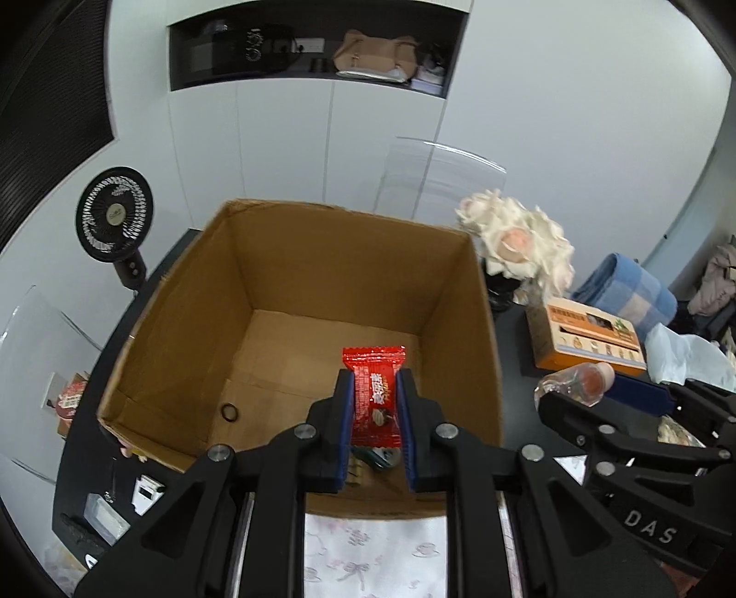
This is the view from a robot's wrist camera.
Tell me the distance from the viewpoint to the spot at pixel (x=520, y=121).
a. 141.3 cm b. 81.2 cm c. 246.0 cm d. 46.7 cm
b
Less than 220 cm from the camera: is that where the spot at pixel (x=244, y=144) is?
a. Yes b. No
a
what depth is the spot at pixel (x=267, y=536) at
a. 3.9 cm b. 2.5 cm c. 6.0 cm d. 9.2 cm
a
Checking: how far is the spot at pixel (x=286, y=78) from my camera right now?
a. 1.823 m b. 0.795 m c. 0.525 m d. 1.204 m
b
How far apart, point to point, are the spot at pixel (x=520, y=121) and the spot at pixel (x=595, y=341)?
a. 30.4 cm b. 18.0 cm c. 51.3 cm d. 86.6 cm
d
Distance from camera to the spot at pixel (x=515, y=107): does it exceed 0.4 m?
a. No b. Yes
b
